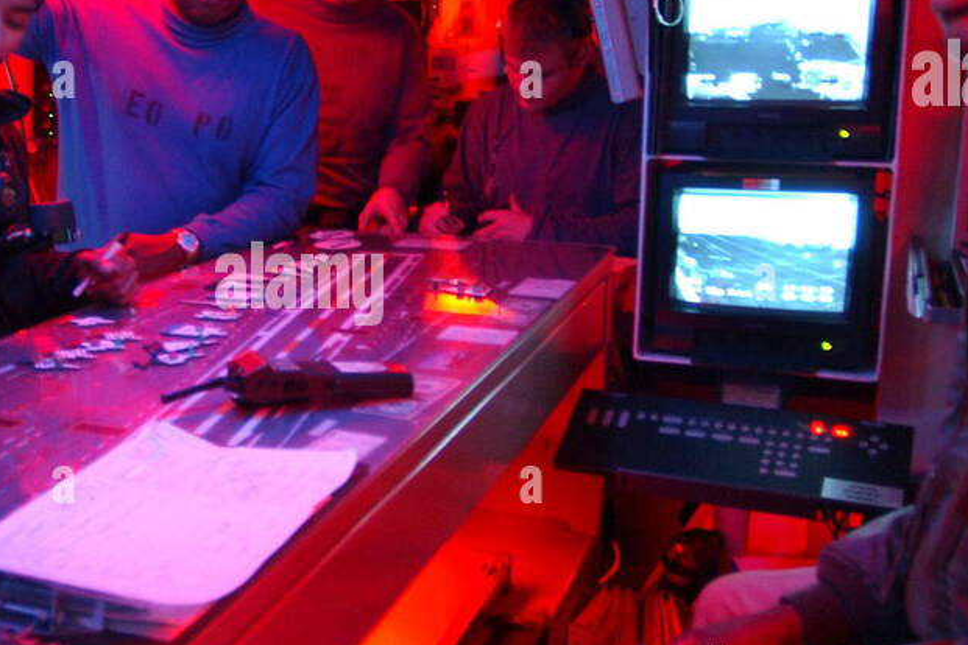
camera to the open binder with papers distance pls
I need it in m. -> about 0.89 m
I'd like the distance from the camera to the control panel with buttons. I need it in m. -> about 1.52 m
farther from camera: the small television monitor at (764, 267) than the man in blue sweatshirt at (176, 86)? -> no
